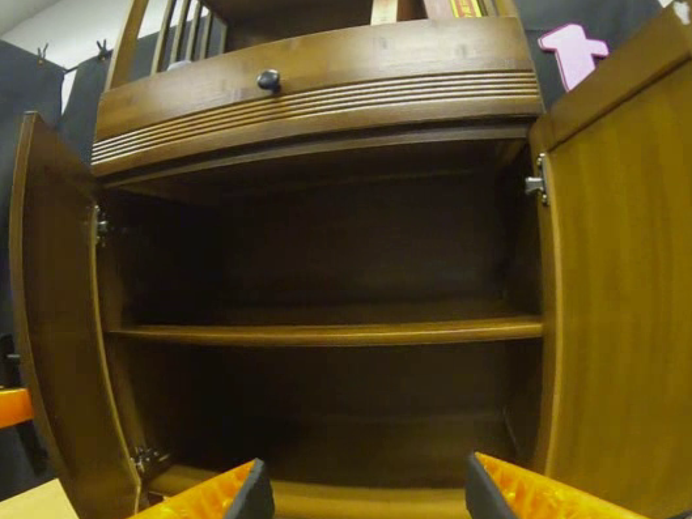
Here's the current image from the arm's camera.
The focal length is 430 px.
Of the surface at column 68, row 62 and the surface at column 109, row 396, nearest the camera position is the surface at column 109, row 396.
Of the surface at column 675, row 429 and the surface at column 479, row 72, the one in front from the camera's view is the surface at column 675, row 429.
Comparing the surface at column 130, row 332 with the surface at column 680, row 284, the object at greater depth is the surface at column 130, row 332.
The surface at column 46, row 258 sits 0.387 m from the camera.
